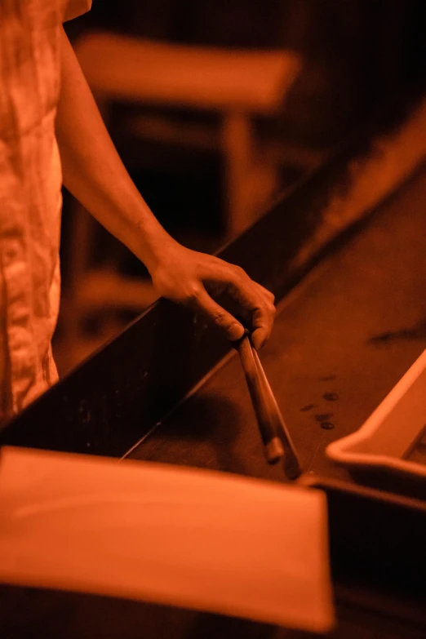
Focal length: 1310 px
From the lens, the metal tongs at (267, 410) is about one hundred forty-two centimetres away.
